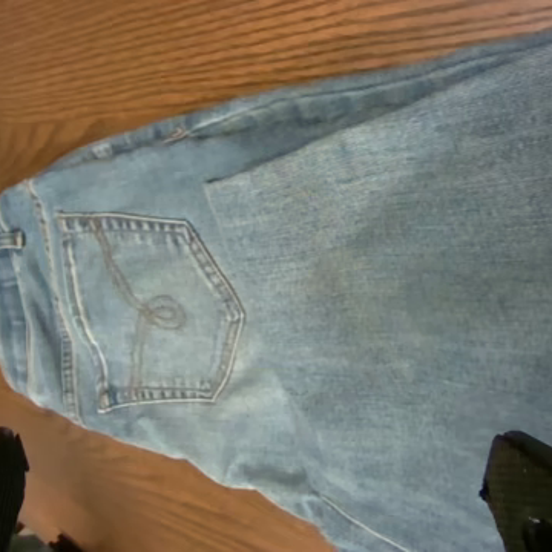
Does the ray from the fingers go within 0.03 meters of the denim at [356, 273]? nope
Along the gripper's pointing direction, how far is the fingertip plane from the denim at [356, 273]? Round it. Close to 0.14 meters.
